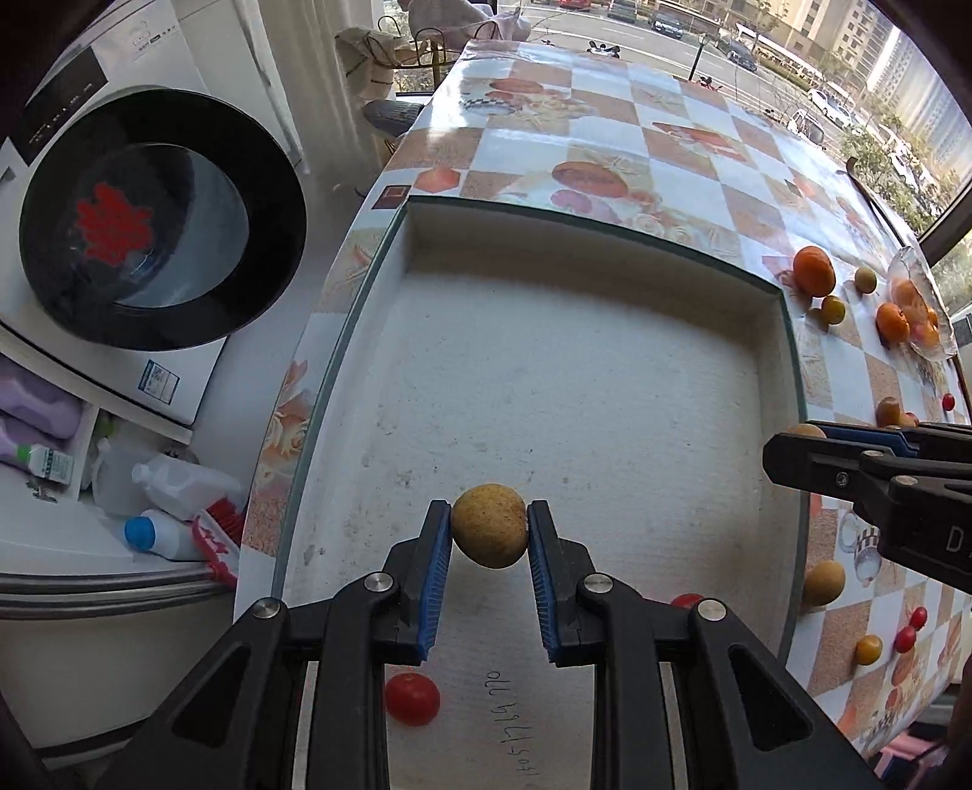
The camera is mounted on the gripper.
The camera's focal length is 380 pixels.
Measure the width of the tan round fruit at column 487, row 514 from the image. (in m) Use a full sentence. The estimated width of the tan round fruit at column 487, row 514 is 0.023 m.
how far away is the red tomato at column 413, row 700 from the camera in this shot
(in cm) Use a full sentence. From where the picture was taken, the red tomato at column 413, row 700 is about 10.9 cm away.
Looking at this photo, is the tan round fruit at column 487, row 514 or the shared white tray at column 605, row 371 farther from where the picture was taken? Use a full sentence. Of the tan round fruit at column 487, row 514 and the shared white tray at column 605, row 371, the one sitting further away is the shared white tray.
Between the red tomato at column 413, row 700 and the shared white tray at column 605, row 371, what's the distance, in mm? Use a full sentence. The distance from the red tomato at column 413, row 700 to the shared white tray at column 605, row 371 is 164 mm.
